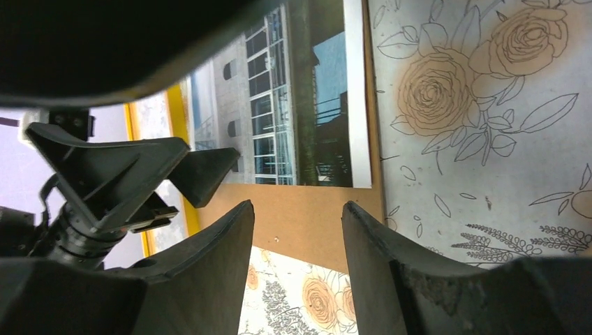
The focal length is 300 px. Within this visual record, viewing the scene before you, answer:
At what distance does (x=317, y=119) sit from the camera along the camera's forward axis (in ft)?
0.698

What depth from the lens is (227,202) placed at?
339 mm

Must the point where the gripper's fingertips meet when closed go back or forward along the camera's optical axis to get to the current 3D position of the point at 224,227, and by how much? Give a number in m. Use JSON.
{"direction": "back", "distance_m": 0.044}

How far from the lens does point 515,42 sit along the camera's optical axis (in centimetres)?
12.2

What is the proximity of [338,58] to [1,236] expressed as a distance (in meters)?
0.290

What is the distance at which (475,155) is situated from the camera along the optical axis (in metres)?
0.137

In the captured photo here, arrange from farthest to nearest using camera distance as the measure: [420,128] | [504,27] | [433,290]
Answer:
[420,128] > [504,27] > [433,290]

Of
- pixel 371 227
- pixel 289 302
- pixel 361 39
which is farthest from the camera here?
pixel 289 302

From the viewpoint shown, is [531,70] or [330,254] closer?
[531,70]

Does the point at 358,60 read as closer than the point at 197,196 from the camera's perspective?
Yes

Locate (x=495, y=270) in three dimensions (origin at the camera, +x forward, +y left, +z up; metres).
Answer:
(0.038, -0.025, -0.013)

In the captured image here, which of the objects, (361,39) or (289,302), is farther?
(289,302)

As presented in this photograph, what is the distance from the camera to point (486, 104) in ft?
0.434

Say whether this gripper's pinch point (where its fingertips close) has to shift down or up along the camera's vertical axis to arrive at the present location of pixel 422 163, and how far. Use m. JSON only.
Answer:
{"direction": "up", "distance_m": 0.022}

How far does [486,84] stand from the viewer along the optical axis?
13.2 cm

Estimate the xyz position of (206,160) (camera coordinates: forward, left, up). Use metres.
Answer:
(0.310, 0.095, 0.010)

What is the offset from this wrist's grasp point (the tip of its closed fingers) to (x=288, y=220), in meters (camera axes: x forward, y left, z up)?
(0.100, 0.008, -0.023)

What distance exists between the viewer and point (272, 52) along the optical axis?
0.816 feet

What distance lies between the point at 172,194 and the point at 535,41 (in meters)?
0.426

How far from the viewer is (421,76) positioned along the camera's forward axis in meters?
0.154

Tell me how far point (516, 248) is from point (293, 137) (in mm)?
157

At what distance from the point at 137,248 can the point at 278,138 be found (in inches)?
25.95

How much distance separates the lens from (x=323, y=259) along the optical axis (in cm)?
22.1

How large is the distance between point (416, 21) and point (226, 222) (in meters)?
0.137

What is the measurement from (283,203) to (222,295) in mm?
163

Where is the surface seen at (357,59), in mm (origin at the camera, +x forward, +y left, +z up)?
(180, -35, 67)

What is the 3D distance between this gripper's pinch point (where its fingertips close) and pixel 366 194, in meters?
0.056
